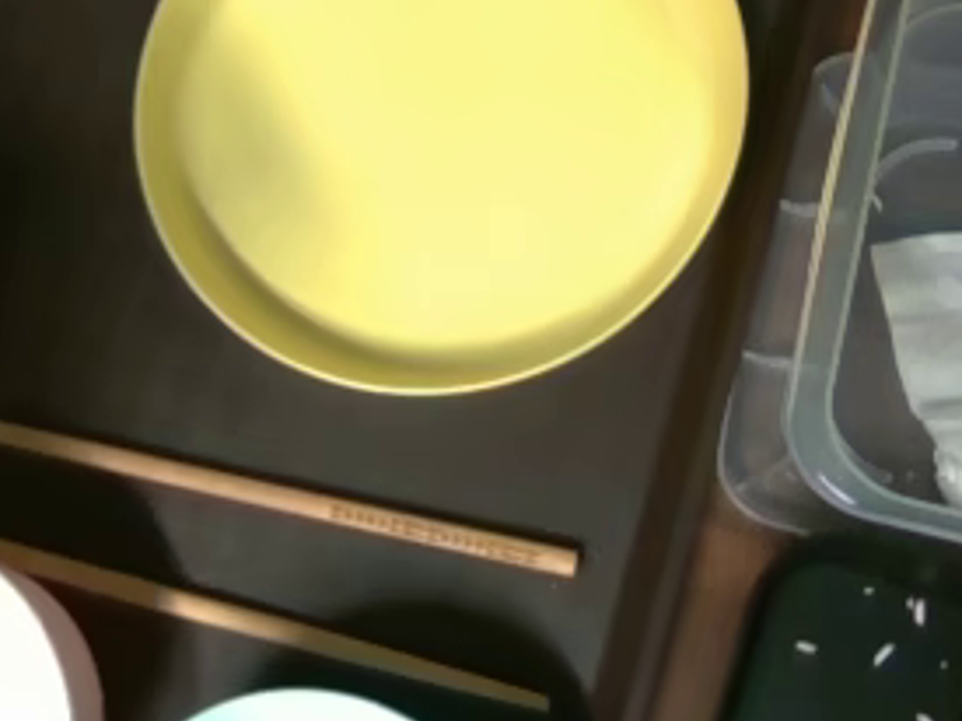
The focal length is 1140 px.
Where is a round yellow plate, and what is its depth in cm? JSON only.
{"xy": [442, 78], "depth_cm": 36.1}
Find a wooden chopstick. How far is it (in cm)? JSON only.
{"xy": [358, 516], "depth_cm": 34.3}
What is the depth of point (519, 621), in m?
0.328
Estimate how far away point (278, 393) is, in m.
0.356
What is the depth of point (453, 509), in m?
0.338
